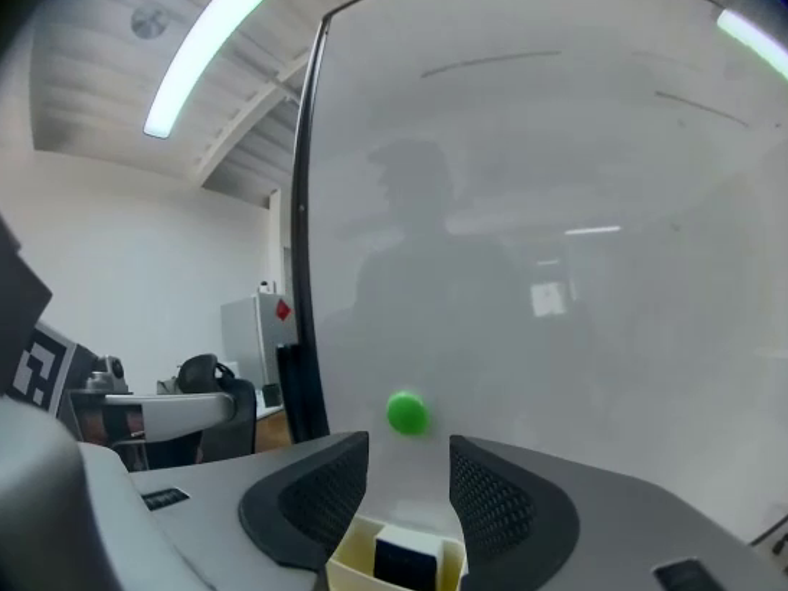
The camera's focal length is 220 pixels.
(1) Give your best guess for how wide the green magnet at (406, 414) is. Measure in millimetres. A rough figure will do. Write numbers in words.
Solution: Thirty-one millimetres
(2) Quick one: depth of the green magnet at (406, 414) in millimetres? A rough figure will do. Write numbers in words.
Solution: One hundred fifty-six millimetres
